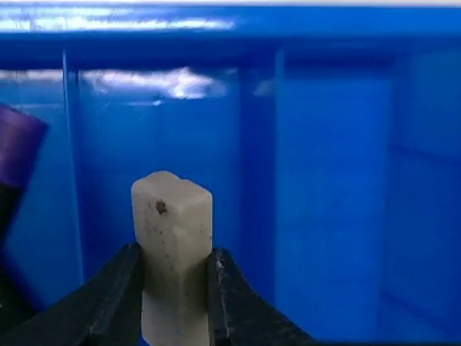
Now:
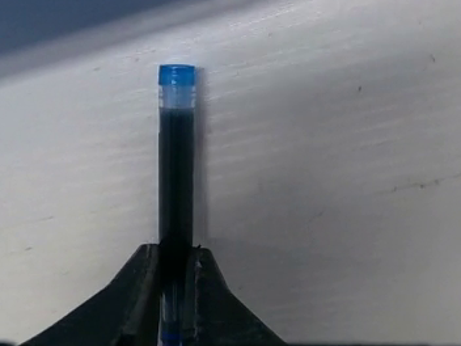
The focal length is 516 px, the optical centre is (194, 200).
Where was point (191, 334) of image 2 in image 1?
on the gripper
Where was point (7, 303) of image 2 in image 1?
out of view
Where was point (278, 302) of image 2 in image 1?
out of view
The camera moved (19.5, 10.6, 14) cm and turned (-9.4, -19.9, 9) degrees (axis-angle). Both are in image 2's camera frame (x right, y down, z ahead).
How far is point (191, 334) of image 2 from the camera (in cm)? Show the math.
Same point in image 1: it moves with the camera, so can't triangulate
Depth ≈ 8.4 cm
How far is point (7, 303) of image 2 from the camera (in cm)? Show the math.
Same point in image 1: out of view, so can't triangulate
Depth ≈ 17.2 cm
